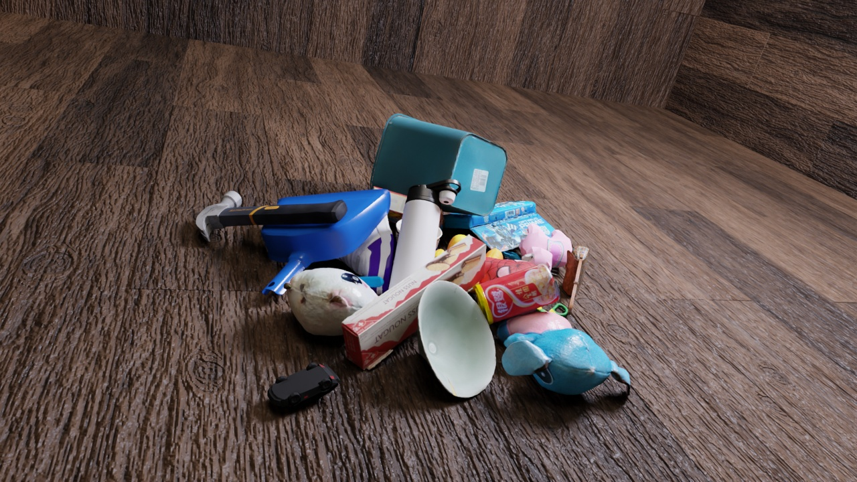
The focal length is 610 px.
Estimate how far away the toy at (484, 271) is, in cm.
109.6
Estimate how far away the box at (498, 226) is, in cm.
139.6
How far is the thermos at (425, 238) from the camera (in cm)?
103.8
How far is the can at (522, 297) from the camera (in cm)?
98.8
